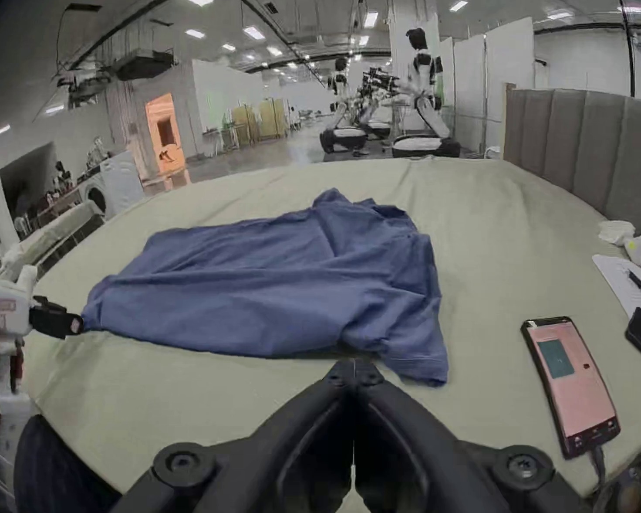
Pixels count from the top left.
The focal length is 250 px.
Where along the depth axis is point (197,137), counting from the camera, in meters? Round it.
Somewhere near 6.03 meters.
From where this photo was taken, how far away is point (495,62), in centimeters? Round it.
Roughly 178 centimeters.
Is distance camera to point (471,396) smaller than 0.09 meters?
nope
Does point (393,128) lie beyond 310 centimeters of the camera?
yep
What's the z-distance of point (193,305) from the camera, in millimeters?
Around 324 millimeters.
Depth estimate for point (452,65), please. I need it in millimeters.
About 2795 millimeters from the camera.
